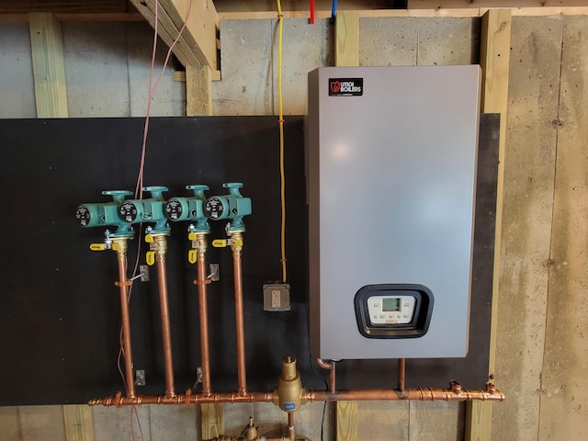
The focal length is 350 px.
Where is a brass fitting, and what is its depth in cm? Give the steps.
Position in the image: (289, 387)
Edges: (289, 356), (289, 411)
Size in pixels = 411 - 356 = 55 px
Real size ~ 17.1 cm
Depth = focal length * real size / size in pixels = 350 * 17.1 / 55 = 108.8 cm
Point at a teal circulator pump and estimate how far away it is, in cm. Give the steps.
Position in the image: (106, 214)
Edges: (75, 212), (130, 223)
Size in pixels = sqrt((130 - 75)**2 + (223 - 212)**2) = 56 px
Real size ~ 16.0 cm
Depth = focal length * real size / size in pixels = 350 * 16.0 / 56 = 100.0 cm
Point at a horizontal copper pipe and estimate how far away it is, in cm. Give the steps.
Position in the image: (316, 396)
Edges: (88, 403), (503, 396)
Size in pixels = sqrt((503 - 88)**2 + (403 - 396)**2) = 415 px
Real size ~ 138.1 cm
Depth = focal length * real size / size in pixels = 350 * 138.1 / 415 = 116.5 cm
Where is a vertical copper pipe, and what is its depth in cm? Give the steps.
Position in the image: (165, 317)
Edges: (160, 234), (171, 396)
Size in pixels = sqrt((171 - 160)**2 + (396 - 234)**2) = 162 px
Real size ~ 52.5 cm
Depth = focal length * real size / size in pixels = 350 * 52.5 / 162 = 113.4 cm
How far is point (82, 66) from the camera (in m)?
1.214
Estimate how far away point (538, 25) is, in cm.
118.8
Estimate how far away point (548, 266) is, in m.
1.244
